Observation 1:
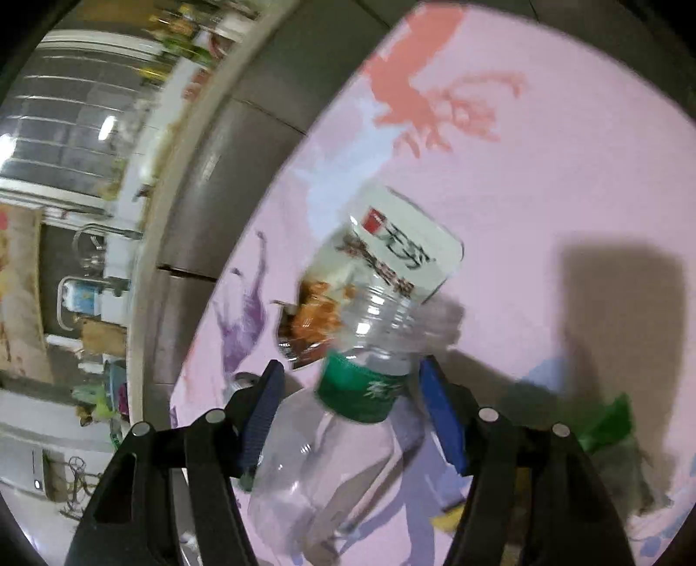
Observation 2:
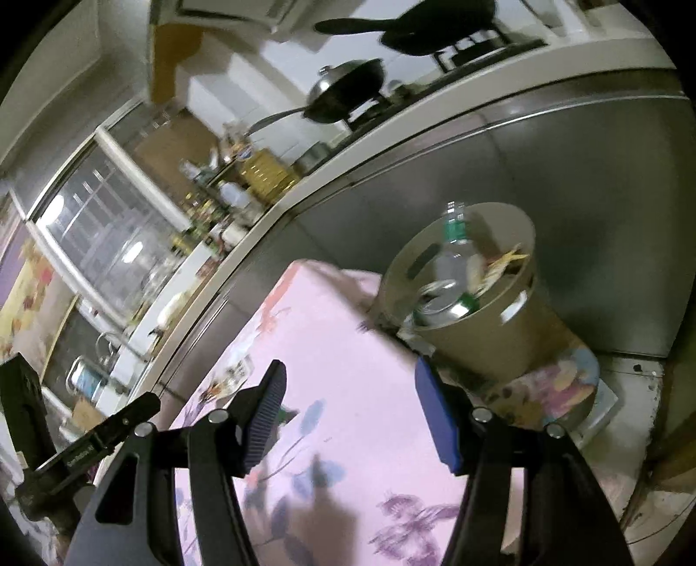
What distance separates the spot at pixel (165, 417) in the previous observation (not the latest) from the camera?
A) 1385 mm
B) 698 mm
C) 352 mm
B

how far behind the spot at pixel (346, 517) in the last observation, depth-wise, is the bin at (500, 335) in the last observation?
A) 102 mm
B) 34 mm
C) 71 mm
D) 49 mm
A

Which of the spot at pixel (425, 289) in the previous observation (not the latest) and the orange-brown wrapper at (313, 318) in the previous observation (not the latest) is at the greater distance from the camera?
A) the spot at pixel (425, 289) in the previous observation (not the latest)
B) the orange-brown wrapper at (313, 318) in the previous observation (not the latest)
B

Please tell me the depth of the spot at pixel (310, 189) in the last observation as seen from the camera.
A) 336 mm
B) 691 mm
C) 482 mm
B

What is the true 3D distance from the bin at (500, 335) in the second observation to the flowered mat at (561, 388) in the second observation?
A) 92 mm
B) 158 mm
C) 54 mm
B

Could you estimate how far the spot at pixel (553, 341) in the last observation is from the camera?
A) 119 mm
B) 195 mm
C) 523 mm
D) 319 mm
D

